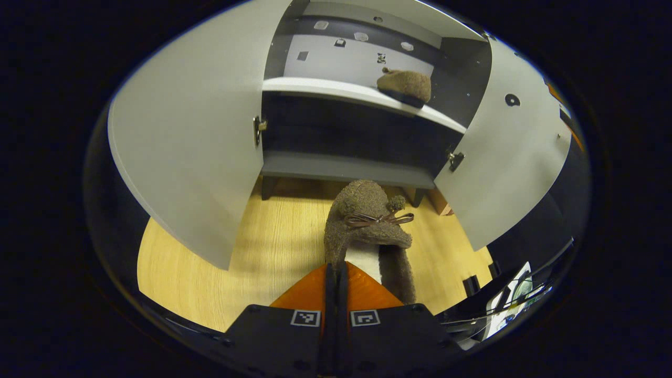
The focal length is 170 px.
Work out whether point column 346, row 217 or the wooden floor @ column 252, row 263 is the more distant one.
The wooden floor @ column 252, row 263.
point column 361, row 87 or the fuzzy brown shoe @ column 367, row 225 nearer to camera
The fuzzy brown shoe @ column 367, row 225.
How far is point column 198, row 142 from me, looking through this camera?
10.8 cm.
